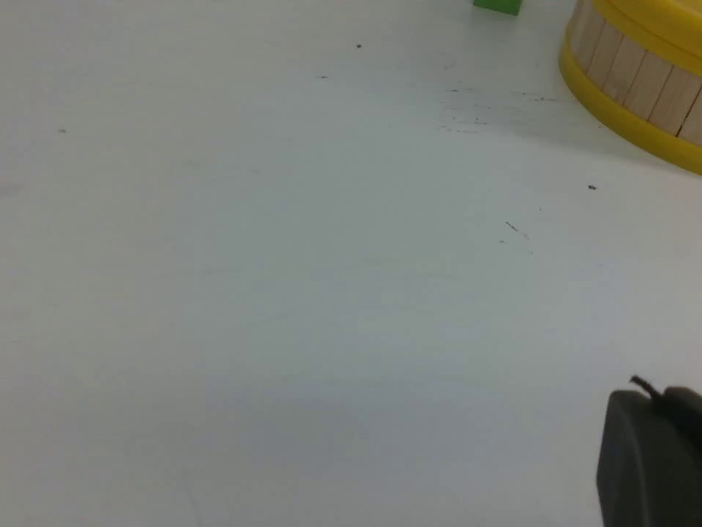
Prompt: The point at (471, 362) is how far from the camera?
Response: approximately 253 millimetres

Prompt: How far apart are the point at (236, 210) and the basket @ (700, 110) in real space, point to point?
Response: approximately 250 millimetres

Prompt: Distance from camera to the point at (523, 287): does it exceed 160 millimetres?
Response: yes

